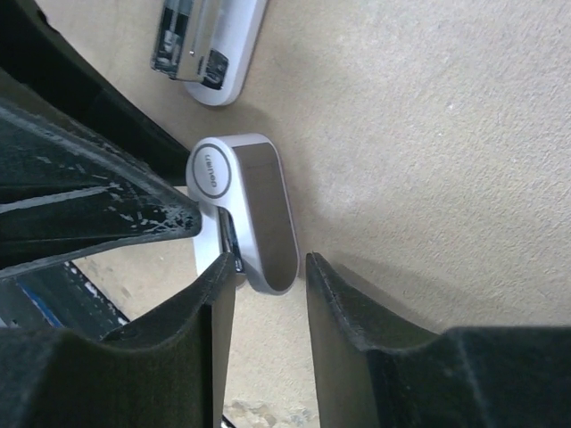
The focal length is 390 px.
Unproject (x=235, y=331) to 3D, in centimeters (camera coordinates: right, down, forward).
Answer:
(-2.6, 6.1, 19.8)

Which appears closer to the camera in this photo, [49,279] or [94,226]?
[94,226]

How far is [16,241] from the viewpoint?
0.126 meters

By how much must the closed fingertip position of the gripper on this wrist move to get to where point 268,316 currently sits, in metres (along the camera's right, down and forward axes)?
(-0.002, 0.031, 0.034)

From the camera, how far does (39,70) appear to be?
0.136 m

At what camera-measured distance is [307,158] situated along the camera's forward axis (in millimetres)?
155

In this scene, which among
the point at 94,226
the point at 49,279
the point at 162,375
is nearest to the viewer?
the point at 162,375

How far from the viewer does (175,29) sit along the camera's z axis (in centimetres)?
13.7

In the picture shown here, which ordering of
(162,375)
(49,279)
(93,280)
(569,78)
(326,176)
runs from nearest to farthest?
(162,375), (569,78), (326,176), (93,280), (49,279)

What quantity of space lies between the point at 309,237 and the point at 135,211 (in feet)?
0.227

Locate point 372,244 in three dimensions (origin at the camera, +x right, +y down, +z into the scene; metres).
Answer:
(0.033, 0.012, 0.147)

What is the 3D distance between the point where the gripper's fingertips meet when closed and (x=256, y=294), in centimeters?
4.1

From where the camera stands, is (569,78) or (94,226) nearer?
(569,78)

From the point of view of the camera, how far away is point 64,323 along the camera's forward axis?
295 mm

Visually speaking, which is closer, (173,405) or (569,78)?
(173,405)

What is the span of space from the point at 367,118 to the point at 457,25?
0.038 m

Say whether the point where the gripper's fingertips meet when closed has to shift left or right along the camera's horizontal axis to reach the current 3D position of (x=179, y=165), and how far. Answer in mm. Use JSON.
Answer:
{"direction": "left", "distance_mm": 40}

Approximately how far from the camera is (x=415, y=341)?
70 mm

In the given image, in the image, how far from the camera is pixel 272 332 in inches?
7.25

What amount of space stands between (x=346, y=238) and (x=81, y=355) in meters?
0.125

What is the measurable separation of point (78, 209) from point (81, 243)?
13 mm

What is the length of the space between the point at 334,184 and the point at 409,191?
2.9 centimetres

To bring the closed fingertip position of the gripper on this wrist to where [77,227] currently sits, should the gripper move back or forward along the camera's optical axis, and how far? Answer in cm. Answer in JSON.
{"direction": "back", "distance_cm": 2.0}

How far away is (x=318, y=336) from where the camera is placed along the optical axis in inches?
4.04

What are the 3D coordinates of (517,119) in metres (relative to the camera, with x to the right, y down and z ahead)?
(0.068, -0.028, 0.115)

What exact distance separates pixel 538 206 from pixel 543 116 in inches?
1.02

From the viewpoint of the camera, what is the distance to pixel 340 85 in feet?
0.463
